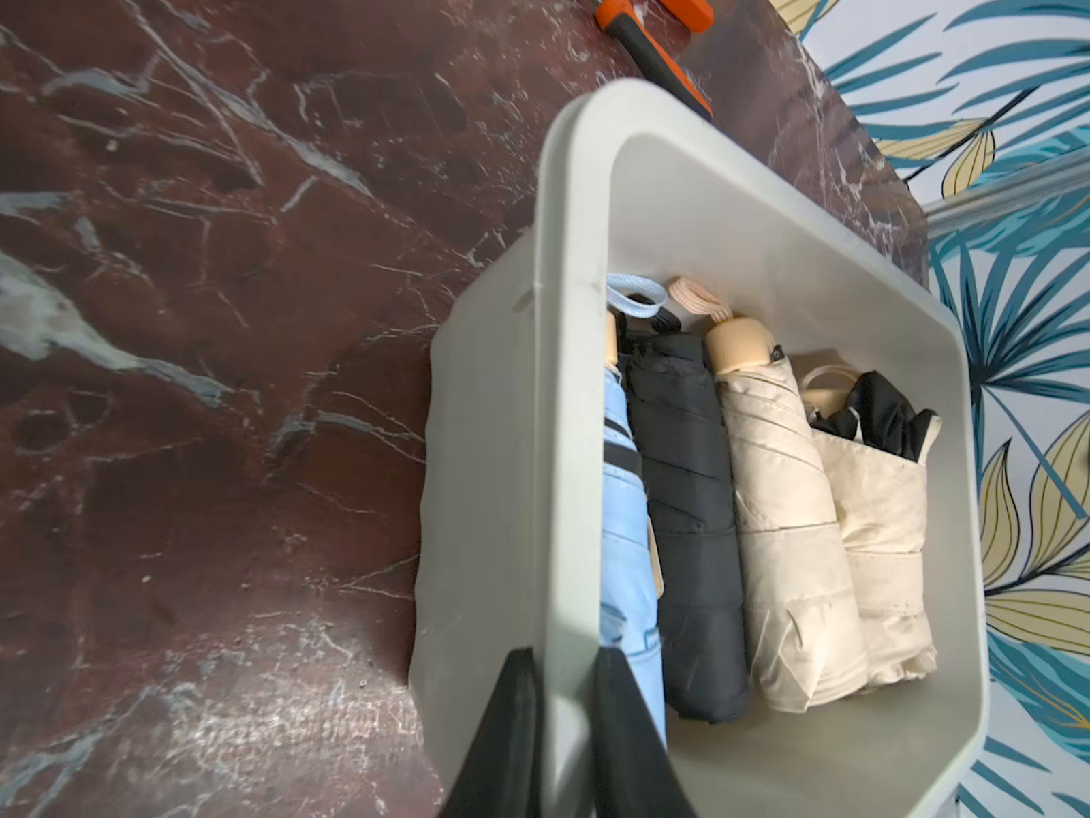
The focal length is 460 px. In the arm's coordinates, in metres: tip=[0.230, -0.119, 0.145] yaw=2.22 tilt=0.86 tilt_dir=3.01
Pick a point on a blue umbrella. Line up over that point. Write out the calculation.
Blue umbrella: at (626, 531)
Going straight down, the gripper lands at: (563, 666)
Error right in the image ~ 0.029 m
Error up in the image ~ 0.022 m
Image right, in the arm's axes = (cos(yaw), sin(yaw)) = (cos(2.22), sin(2.22)) = (-0.605, 0.797)
Image up, in the arm's axes = (-sin(yaw), cos(yaw)) = (-0.797, -0.605)
Move = error right * image right + error up * image up = 0.029 * (-0.605, 0.797) + 0.022 * (-0.797, -0.605) = (-0.035, 0.010) m
Target = tip + move = (0.230, -0.119) + (-0.035, 0.010) = (0.195, -0.109) m
Distance to move = sqrt((-0.035)**2 + 0.010**2) = 0.036 m
Lined up before moving (within 0.02 m)? 0.036 >= 0.02, so no
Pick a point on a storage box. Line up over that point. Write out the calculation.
Storage box: at (569, 424)
Going straight down, the gripper lands at: (563, 666)
Error right in the image ~ -0.004 m
Error up in the image ~ 0.047 m
Image right, in the arm's axes = (cos(yaw), sin(yaw)) = (cos(2.22), sin(2.22)) = (-0.605, 0.797)
Image up, in the arm's axes = (-sin(yaw), cos(yaw)) = (-0.797, -0.605)
Move = error right * image right + error up * image up = -0.004 * (-0.605, 0.797) + 0.047 * (-0.797, -0.605) = (-0.035, -0.032) m
Target = tip + move = (0.230, -0.119) + (-0.035, -0.032) = (0.195, -0.151) m
Distance to move = sqrt((-0.035)**2 + (-0.032)**2) = 0.047 m
Lined up before moving (within 0.02 m)? 0.047 >= 0.02, so no
